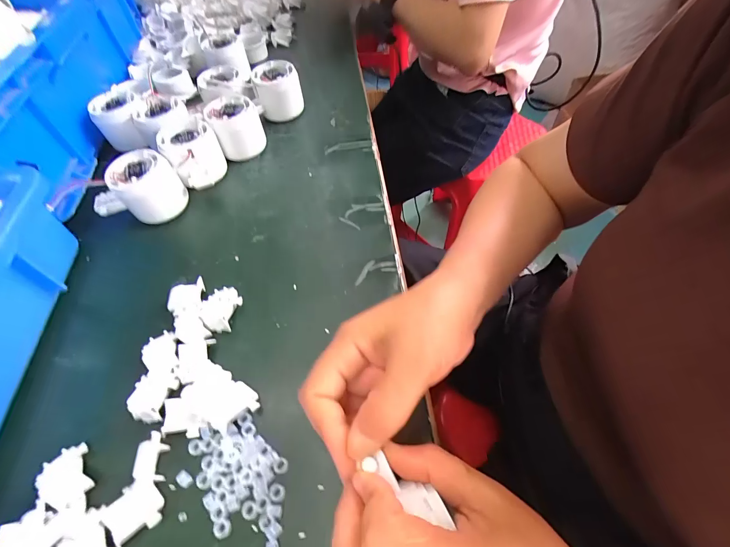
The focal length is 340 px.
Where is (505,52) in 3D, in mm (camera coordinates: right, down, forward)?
(239, -375, 573)

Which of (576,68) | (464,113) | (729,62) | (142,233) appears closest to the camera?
(729,62)

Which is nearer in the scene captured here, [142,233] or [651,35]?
[142,233]

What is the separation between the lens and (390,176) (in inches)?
31.20

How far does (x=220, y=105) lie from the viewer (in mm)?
385

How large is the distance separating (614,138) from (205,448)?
1.159 ft

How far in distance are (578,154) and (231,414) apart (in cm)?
32.4

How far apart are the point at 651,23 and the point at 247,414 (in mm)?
1985

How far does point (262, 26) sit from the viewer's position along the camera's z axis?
0.577m

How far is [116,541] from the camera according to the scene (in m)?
0.206

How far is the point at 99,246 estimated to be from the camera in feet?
1.106

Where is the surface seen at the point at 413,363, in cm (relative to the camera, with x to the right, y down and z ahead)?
(2.6, 4.8, 18.1)

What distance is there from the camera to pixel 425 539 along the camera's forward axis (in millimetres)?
135

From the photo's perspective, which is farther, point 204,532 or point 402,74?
point 402,74

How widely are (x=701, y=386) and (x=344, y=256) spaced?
0.827 ft

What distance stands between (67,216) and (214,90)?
0.213 m

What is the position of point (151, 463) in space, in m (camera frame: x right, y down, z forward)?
(-0.143, 0.128, 0.228)

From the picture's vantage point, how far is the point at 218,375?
257 mm

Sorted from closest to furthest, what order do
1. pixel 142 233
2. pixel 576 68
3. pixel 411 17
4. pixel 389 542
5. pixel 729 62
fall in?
1. pixel 389 542
2. pixel 729 62
3. pixel 142 233
4. pixel 411 17
5. pixel 576 68

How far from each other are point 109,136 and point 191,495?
0.412 m

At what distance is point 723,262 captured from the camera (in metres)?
0.167

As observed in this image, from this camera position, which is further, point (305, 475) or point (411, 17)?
point (411, 17)

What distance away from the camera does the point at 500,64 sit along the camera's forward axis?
59.5 centimetres
